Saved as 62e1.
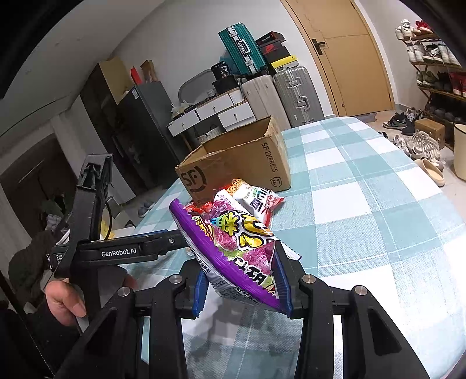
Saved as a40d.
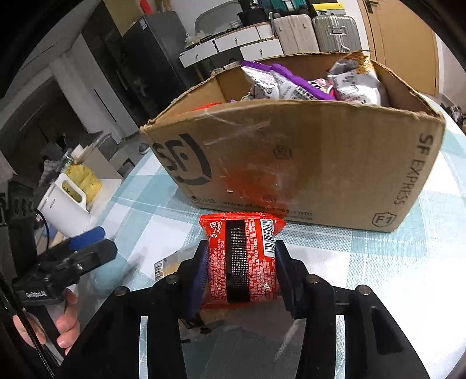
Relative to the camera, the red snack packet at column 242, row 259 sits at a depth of 10.4 cm.
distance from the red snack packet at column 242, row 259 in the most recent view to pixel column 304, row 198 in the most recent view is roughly 5.8 cm
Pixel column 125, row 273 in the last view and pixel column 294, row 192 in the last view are 22.1 cm apart.
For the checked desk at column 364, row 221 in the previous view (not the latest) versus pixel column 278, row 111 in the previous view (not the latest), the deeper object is pixel column 278, row 111 in the previous view (not the latest).
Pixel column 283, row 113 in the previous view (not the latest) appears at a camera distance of 170.8 cm.
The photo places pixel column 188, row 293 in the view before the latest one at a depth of 7.1 cm.
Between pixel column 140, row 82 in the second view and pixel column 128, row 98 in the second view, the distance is 49.3 cm.
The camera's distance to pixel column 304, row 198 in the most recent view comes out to 11.5 cm.
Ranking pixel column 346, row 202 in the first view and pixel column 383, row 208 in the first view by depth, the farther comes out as pixel column 346, row 202 in the first view.
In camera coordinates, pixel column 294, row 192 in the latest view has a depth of 11.3 cm.
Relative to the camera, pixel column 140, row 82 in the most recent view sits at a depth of 173.6 cm.
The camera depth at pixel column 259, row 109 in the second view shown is 7.1 cm.
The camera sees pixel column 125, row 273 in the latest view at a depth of 18.3 cm.
